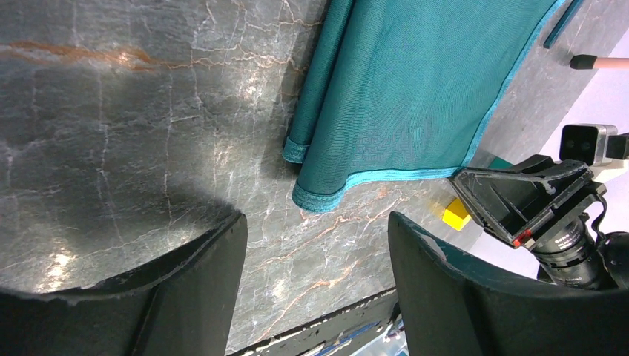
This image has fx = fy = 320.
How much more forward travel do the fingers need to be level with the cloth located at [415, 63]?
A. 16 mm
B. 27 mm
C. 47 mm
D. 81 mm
D

